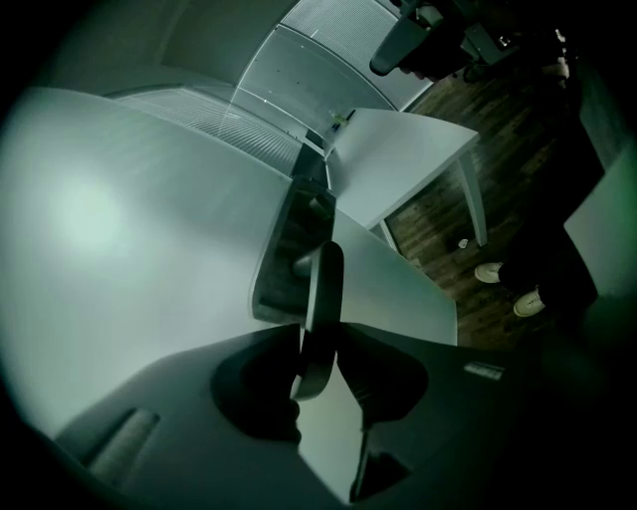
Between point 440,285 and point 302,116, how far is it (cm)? 269.0 cm
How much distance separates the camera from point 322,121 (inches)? 73.6 in
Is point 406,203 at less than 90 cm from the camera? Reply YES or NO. NO
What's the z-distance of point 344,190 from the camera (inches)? 26.0 in
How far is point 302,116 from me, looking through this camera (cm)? 181.1 cm
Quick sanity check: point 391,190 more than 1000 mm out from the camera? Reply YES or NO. NO
